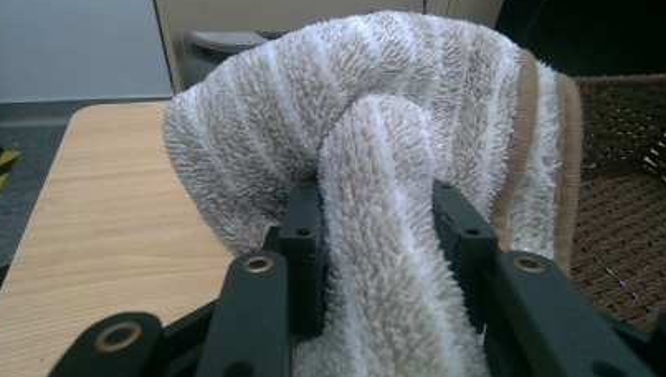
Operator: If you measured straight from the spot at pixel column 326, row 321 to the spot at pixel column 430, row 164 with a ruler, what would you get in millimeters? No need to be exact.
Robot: 50 mm
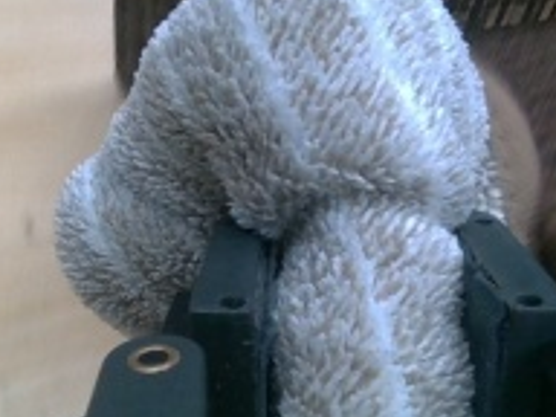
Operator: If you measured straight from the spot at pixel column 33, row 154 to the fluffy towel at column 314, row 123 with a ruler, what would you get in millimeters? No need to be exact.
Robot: 213 mm
